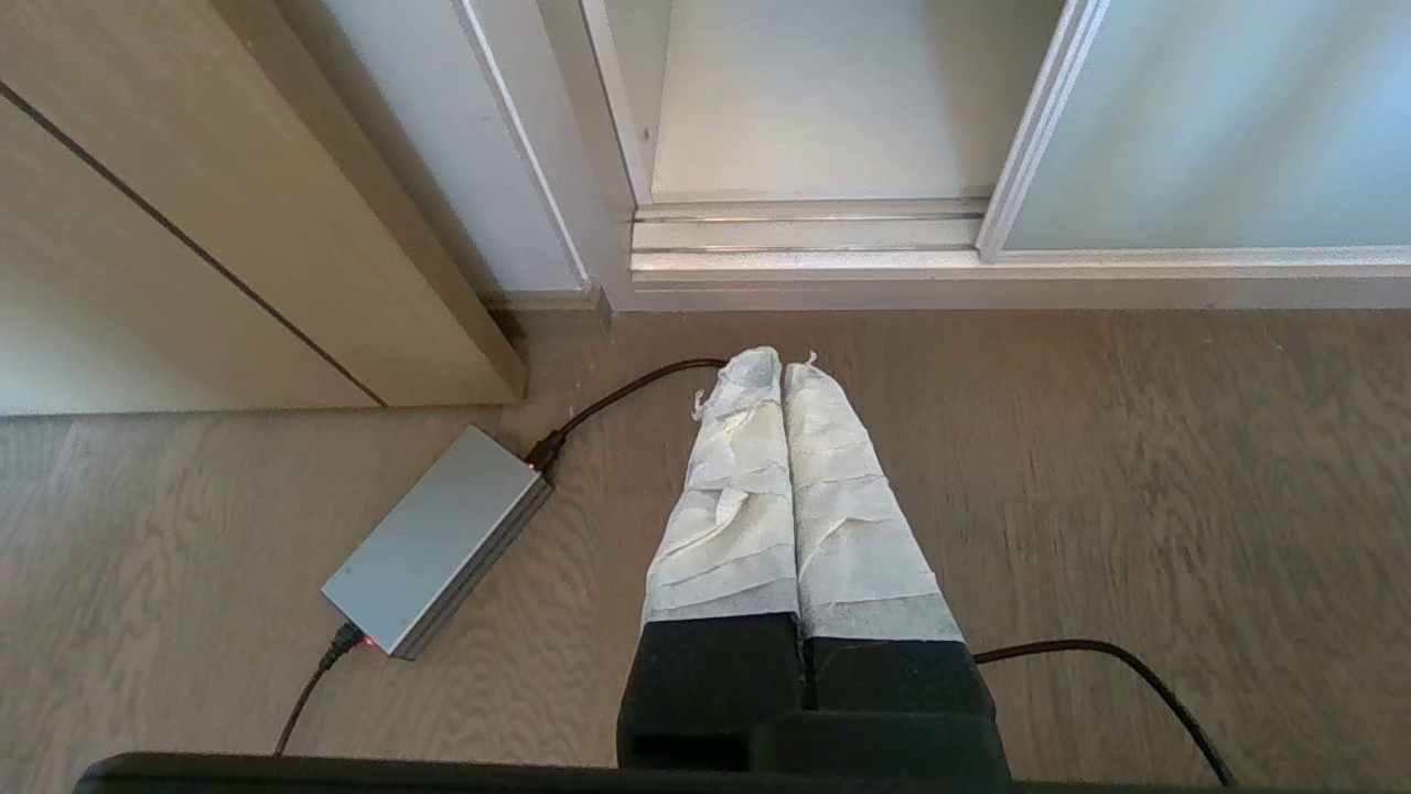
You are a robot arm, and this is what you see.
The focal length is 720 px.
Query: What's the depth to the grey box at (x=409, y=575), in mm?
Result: It's about 663 mm away.
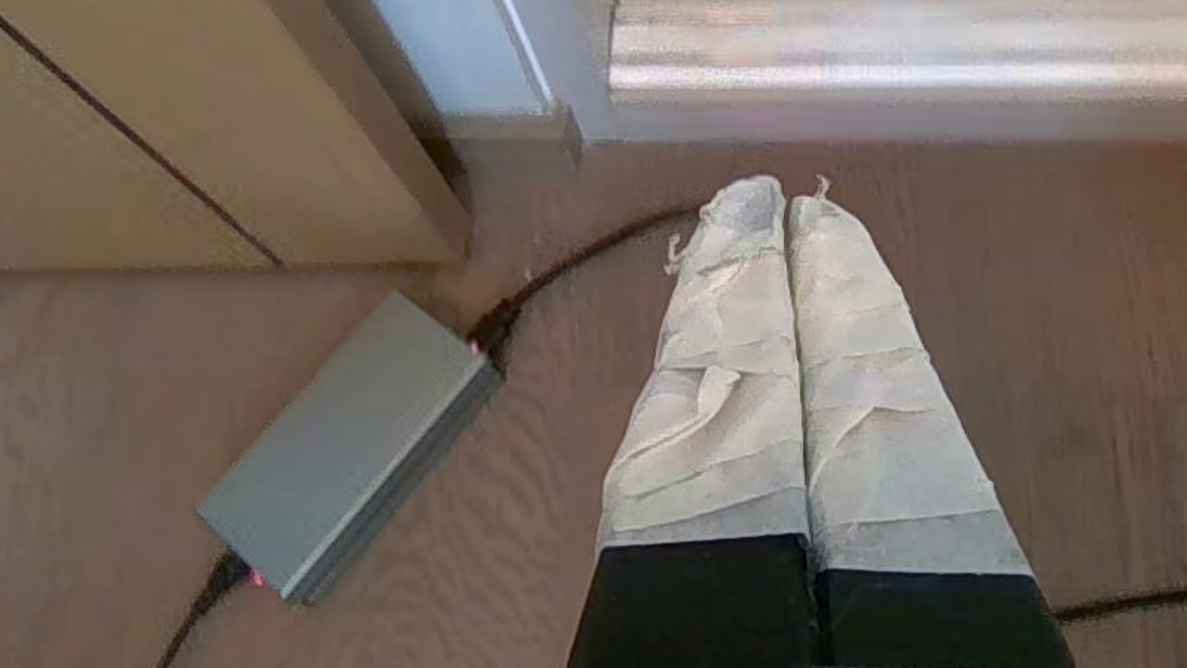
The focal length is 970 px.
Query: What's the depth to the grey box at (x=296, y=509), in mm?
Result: It's about 667 mm away.
